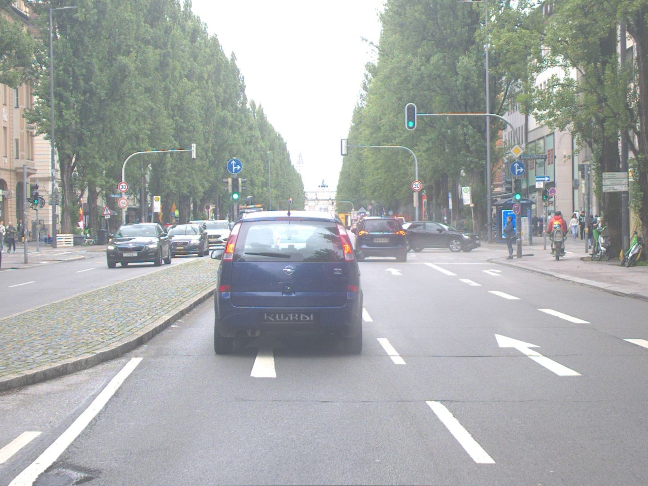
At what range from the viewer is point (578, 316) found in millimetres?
21708

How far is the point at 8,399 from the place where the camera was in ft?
38.6

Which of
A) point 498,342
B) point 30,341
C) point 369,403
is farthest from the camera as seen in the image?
point 498,342

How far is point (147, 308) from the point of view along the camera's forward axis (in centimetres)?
2146

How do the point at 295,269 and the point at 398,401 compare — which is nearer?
the point at 398,401

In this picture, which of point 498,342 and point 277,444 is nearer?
point 277,444

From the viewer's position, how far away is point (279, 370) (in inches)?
557

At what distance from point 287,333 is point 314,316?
337 mm

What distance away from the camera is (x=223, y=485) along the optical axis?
8042 millimetres

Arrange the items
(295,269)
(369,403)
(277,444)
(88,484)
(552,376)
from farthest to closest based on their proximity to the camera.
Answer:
(295,269) → (552,376) → (369,403) → (277,444) → (88,484)

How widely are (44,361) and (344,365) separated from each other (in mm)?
3125

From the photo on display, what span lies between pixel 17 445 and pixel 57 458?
0.64 meters

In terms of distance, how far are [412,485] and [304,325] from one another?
21.6 feet

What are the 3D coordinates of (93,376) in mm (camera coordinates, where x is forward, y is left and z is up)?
(13597, 2254, -1294)

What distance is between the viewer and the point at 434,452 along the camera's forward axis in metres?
9.25

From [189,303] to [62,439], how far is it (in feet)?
42.5

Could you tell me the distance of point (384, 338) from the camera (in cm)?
1791

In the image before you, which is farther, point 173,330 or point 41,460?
point 173,330

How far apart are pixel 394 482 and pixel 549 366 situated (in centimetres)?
663

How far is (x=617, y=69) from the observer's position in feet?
158

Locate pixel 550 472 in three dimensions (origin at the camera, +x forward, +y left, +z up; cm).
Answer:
(850, -139, -139)

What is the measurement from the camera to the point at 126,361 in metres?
14.8

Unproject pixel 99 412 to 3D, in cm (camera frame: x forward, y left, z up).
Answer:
(1115, 180, -135)
